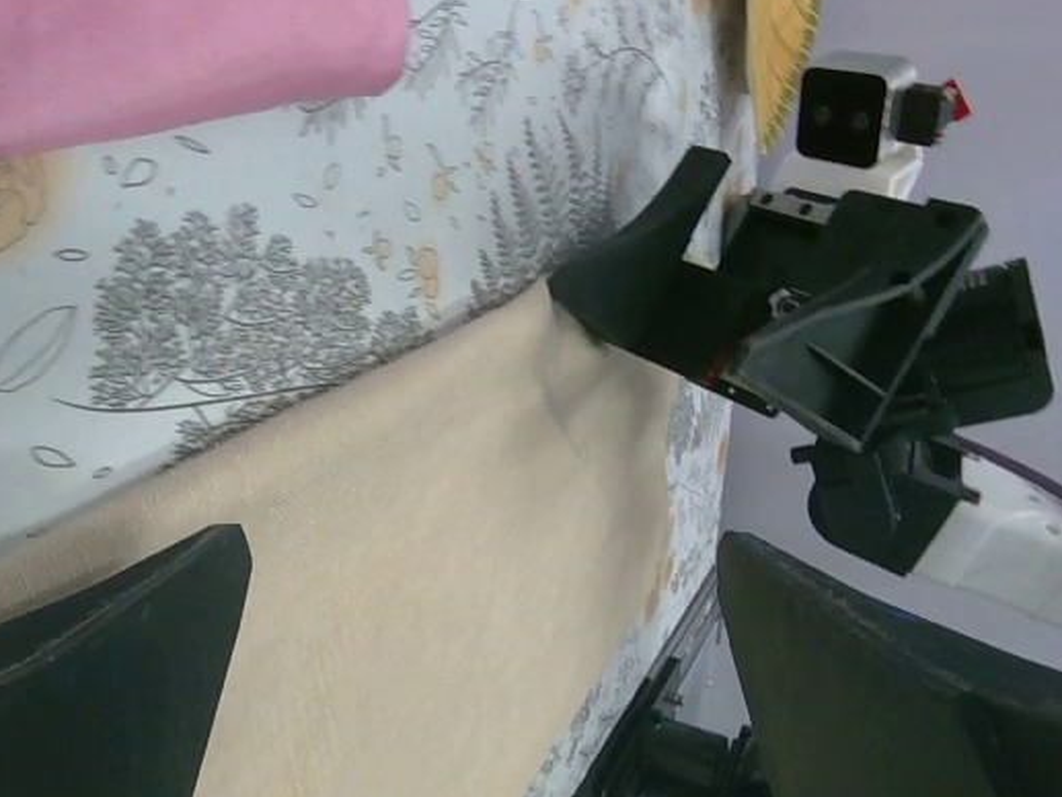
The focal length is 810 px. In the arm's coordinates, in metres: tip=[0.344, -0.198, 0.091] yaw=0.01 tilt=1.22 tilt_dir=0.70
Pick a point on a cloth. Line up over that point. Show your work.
Cloth: at (81, 46)
Going straight down, the gripper lands at: (202, 497)
Offset right in the image ≈ -0.027 m
Offset up in the image ≈ 0.086 m
Image right, in the arm's axes = (cos(yaw), sin(yaw)) = (cos(0.01), sin(0.01)) = (1.000, 0.010)
Image up, in the arm's axes = (-sin(yaw), cos(yaw)) = (-0.010, 1.000)
Move = offset right · image right + offset up · image up = -0.027 · (1.000, 0.010) + 0.086 · (-0.010, 1.000) = (-0.028, 0.086) m
Target = tip + move = (0.344, -0.198) + (-0.028, 0.086) = (0.316, -0.112) m
Length of the move = √((-0.028)² + 0.086²) = 0.090 m
Already lined up (within 0.02 m)? 0.090 ≥ 0.02, so no
